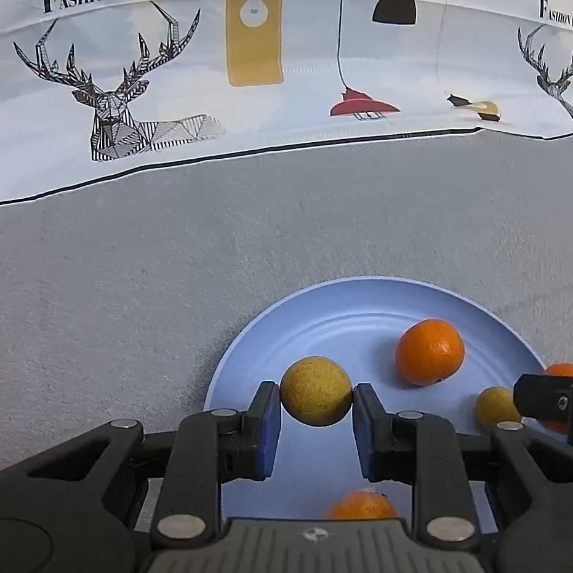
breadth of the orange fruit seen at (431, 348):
1.5 inches.
